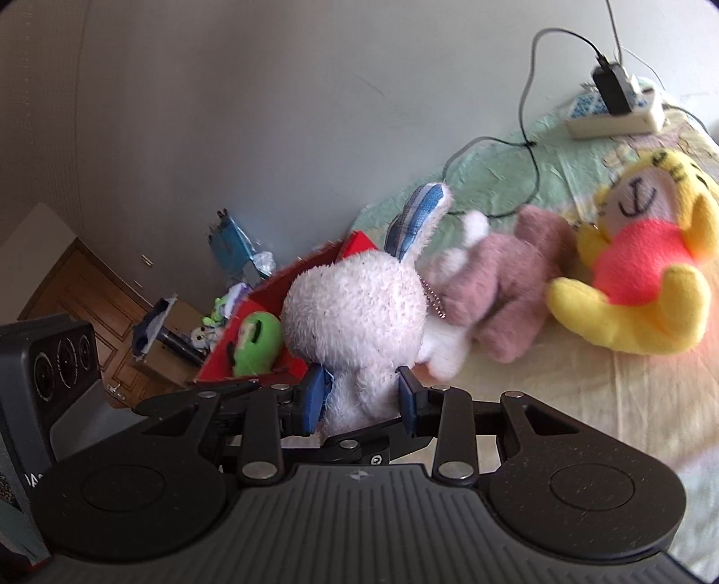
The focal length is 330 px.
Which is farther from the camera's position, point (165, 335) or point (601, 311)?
point (165, 335)

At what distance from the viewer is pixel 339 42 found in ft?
1.752

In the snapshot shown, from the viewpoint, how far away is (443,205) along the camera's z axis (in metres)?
0.146

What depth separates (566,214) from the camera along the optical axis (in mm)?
329

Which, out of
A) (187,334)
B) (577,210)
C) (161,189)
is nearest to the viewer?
(577,210)

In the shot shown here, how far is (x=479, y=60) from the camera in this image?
1.566 ft

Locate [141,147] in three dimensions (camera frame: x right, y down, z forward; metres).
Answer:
(-0.810, -0.534, 0.954)

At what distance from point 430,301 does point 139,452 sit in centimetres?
28.0

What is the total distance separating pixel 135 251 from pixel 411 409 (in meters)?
2.099

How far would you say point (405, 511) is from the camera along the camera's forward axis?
46 mm

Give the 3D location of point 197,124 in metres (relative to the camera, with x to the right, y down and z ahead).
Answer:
(-0.481, -0.492, 0.811)

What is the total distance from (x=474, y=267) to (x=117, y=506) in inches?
11.18

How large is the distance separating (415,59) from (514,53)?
0.189 meters

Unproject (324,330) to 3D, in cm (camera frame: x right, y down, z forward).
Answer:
(-1.4, 1.5, 12.8)

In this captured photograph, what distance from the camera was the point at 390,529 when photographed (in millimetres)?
42

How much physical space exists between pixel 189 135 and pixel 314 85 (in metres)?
0.480

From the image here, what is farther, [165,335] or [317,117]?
[165,335]

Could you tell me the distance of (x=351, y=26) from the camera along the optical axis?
1.639 feet

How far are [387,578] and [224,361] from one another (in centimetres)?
52.3

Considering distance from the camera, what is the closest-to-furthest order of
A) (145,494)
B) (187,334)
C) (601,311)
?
(145,494) < (601,311) < (187,334)

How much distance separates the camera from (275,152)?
0.813 m

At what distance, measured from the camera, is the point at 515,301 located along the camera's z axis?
0.836ft

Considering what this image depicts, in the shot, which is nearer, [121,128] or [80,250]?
[121,128]
